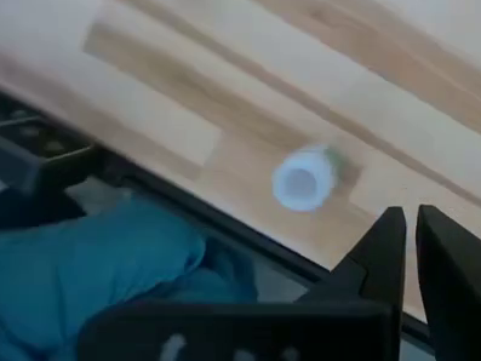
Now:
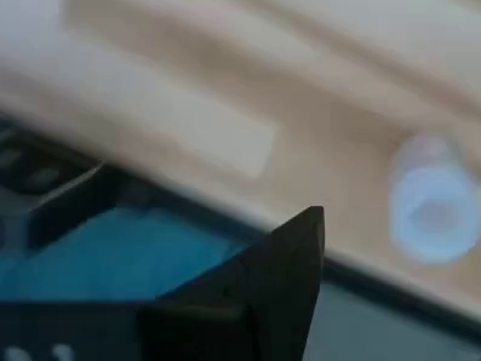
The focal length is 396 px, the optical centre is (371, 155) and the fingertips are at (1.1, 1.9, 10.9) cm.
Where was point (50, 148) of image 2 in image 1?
[60, 129]
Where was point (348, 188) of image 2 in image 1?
[262, 176]
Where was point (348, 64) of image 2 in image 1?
[272, 92]
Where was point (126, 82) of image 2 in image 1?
[122, 91]
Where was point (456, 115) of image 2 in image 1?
[344, 131]
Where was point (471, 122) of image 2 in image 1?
[354, 137]
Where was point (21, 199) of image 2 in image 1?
[36, 156]
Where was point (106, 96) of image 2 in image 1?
[105, 98]
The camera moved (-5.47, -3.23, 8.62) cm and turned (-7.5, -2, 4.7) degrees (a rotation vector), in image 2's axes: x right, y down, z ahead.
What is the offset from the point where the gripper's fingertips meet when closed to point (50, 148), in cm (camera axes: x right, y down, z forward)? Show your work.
Same point in image 1: (60, 129)
Lens distortion: small
Without the rotation = (60, 129) rotated by (7.5, 2, -4.7) degrees = (75, 103)
Parallax in y = 103 - 148 = -45 px
Pixels from centre = 103 - 155 = -52 px
Depth = (focal length * move down - pixels from centre * move ahead) / parallax = (396 * (-3.23) - (-52) * 8.62) / (-45) = (-1279.08 - (-448.24)) / (-45) = -830.84 / (-45) = 18.5 cm
Right of the camera ≈ -15.3 cm
Down from the camera ≈ -0.3 cm
From the fingertips = (right, down, depth) - fingertips = (-15.3, -0.3, 18.5) - (1.1, 1.9, 10.9) = (-16.4, -2.2, 7.6) cm
Between the fingers? no
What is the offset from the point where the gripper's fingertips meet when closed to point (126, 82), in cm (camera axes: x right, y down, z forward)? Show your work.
Same point in image 1: (122, 91)
Lens distortion: small
Without the rotation = (122, 91) rotated by (7.5, 2, -4.7) degrees = (128, 59)
Parallax in y = 59 - 82 = -23 px
Pixels from centre = 59 - 155 = -96 px
Depth = (focal length * move down - pixels from centre * move ahead) / parallax = (396 * (-3.23) - (-96) * 8.62) / (-23) = (-1279.08 - (-827.52)) / (-23) = -451.56 / (-23) = 19.6 cm
Right of the camera ≈ -12.3 cm
Down from the camera ≈ -3.7 cm
From the fingertips = (right, down, depth) - fingertips = (-12.3, -3.7, 19.6) - (1.1, 1.9, 10.9) = (-13.4, -5.6, 8.7) cm
Between the fingers? no
